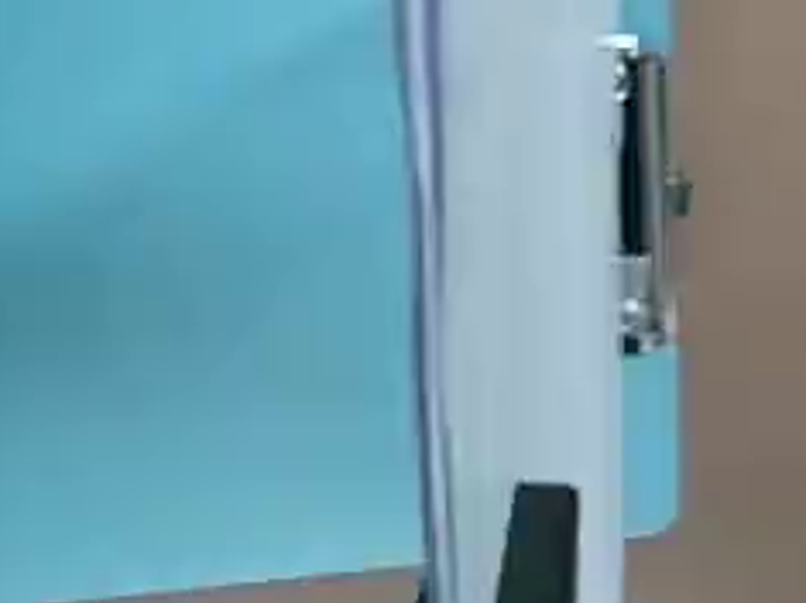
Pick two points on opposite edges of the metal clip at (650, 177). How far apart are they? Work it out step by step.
Physical span ≈ 9.2 cm
Edge pixels: (645, 48), (657, 346)
Span in the image = √((657 - 645)² + (346 - 48)²) = 298 px
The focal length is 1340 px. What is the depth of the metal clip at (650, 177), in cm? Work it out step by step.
Distance = focal length × physical span / span in the image = 1340 × 9.2 / 298 = 41.4 cm
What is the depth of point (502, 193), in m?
0.148
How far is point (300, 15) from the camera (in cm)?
38.0
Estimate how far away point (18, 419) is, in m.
0.385
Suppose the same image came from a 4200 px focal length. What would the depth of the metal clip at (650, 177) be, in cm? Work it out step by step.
Distance = focal length × physical span / span in the image = 4200 × 9.2 / 298 = 129.7 cm
